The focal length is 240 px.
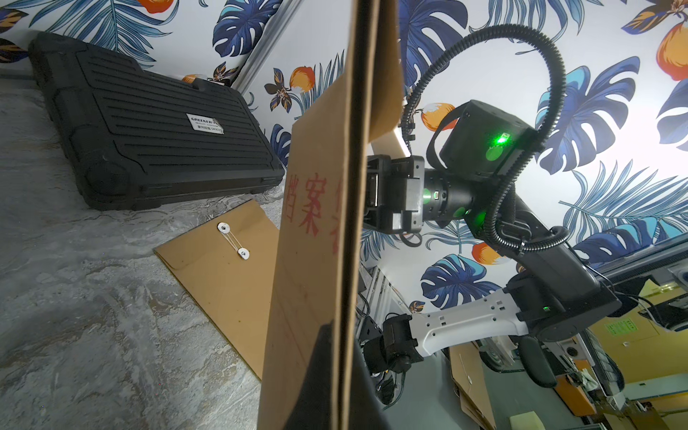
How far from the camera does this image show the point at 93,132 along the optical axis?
333 millimetres

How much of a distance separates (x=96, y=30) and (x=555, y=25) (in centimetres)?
90.4

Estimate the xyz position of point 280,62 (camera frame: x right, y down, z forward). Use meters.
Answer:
(-0.183, -0.416, 0.758)

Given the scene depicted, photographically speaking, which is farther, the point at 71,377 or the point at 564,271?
the point at 564,271

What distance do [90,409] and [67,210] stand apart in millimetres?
233

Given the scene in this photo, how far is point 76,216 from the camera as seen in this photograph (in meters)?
0.329

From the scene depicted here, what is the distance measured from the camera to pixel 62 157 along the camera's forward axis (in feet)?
1.162

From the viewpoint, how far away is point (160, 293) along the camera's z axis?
353mm

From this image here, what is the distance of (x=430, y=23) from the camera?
0.595 m

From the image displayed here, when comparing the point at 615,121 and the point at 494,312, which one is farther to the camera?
the point at 615,121

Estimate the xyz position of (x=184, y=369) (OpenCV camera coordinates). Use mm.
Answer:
(-209, 211, 327)

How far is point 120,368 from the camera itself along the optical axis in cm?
28.5

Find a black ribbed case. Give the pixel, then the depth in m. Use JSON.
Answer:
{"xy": [148, 123], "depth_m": 0.404}

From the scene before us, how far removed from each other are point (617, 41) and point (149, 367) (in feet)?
3.181

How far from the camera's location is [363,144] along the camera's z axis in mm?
68

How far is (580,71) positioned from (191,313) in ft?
2.881

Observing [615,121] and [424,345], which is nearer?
[424,345]

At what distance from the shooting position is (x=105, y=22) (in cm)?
42.4
